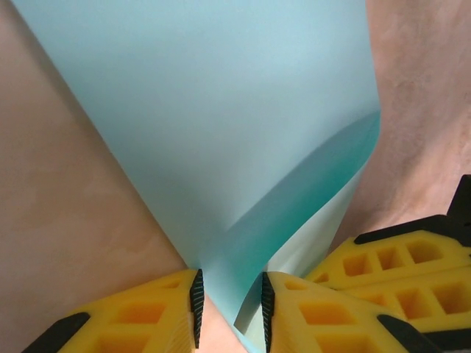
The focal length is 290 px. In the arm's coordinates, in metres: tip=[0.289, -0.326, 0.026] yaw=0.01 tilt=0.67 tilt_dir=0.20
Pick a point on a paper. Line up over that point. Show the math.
Paper: pixel (234, 109)
Where the gripper would land: (215, 268)
Error right in the picture: about 0.008 m
Error up in the picture: about 0.054 m
Picture right, in the arm's axes = (cos(yaw), sin(yaw)) = (cos(0.01), sin(0.01)) = (1.000, 0.010)
Picture up, in the arm's axes = (-sin(yaw), cos(yaw)) = (-0.010, 1.000)
Move = error right * picture right + error up * picture up = 0.008 * (1.000, 0.010) + 0.054 * (-0.010, 1.000) = (0.007, 0.054) m
Target = tip + move = (0.289, -0.326) + (0.007, 0.054) = (0.296, -0.272) m
Length of the move = sqrt(0.007^2 + 0.054^2) = 0.054 m
Lined up before the move (within 0.02 m)? 0.054 >= 0.02, so no
